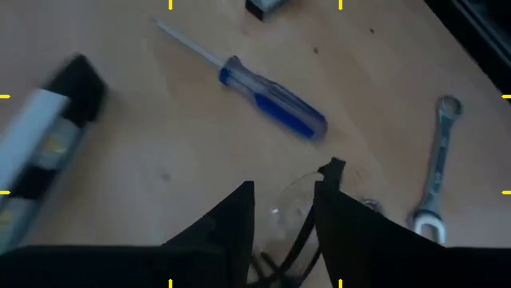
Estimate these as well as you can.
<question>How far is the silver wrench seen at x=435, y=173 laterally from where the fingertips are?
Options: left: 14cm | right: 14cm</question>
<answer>right: 14cm</answer>
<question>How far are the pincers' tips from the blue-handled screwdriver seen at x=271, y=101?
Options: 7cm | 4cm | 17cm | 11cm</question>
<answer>11cm</answer>
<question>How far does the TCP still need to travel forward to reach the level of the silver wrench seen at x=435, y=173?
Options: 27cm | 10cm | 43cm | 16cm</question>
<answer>10cm</answer>
